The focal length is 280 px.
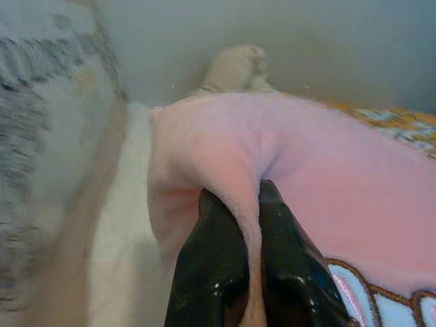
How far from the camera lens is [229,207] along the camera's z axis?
0.067 metres

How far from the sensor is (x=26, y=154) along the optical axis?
1.000 feet

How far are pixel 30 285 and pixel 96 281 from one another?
150 millimetres

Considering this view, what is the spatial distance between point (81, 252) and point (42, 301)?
134 millimetres

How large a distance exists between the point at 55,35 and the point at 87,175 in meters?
0.259

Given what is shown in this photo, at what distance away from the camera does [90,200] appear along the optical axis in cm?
49.3

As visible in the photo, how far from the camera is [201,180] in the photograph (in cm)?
7.9

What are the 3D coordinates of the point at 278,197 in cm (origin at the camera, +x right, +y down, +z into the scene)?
(1.5, 0.9, 7.5)

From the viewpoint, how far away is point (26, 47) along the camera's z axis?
1.198 feet

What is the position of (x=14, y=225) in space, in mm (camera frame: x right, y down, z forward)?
(-190, 57, 255)

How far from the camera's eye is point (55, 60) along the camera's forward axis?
1.497 feet

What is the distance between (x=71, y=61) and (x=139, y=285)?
439 mm

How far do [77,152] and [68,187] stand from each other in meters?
0.086

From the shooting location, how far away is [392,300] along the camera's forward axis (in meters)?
0.094

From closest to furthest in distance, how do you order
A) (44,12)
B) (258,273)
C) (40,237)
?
1. (258,273)
2. (40,237)
3. (44,12)

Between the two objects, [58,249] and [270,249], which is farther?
[58,249]

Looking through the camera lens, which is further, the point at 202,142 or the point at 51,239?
the point at 51,239

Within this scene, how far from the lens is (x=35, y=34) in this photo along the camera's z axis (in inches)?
15.95

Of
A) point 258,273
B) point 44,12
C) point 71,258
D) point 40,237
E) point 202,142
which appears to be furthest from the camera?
point 44,12

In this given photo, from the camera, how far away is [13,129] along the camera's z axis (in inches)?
11.44

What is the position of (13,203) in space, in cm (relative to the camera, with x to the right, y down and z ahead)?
(-19.6, 3.8, 26.2)

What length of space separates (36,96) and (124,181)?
1.174ft

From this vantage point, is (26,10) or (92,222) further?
(92,222)
